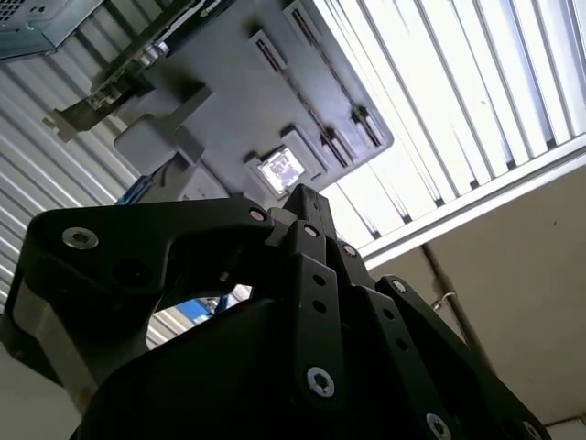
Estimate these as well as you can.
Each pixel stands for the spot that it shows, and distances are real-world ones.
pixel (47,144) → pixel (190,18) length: 23.3 centimetres
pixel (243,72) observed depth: 32.4 centimetres
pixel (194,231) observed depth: 9.4 centimetres
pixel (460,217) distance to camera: 40.6 centimetres
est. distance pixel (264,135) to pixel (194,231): 27.4 centimetres
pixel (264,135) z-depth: 35.4 centimetres
